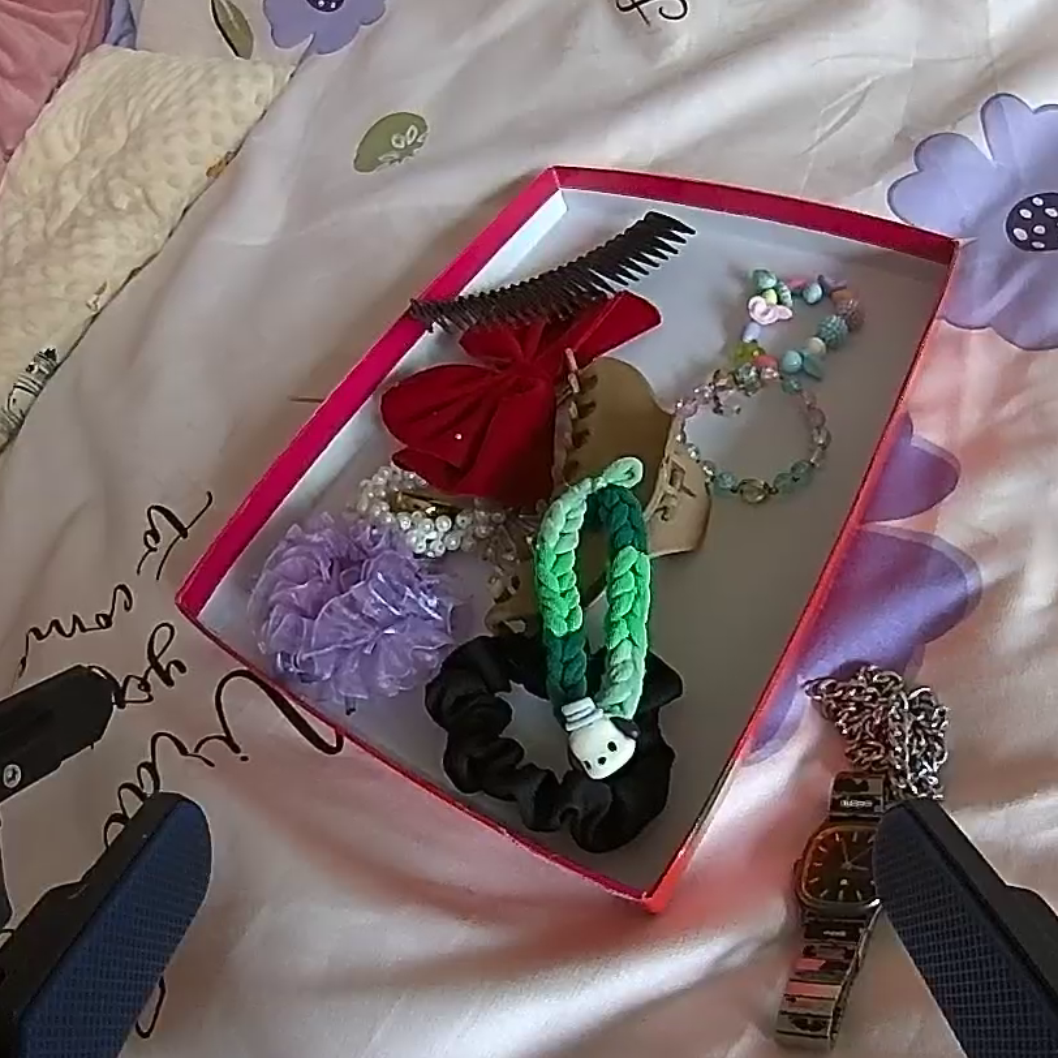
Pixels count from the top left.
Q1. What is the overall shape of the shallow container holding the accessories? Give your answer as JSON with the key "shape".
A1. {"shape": "rectangular"}

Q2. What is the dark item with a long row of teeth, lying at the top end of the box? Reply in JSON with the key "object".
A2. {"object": "hair comb"}

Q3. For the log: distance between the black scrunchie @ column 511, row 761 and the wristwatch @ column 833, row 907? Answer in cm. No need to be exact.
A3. Roughly 10 cm

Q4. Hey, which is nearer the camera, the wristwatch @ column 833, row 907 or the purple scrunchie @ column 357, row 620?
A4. The wristwatch

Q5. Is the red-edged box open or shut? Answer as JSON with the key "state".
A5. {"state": "open"}

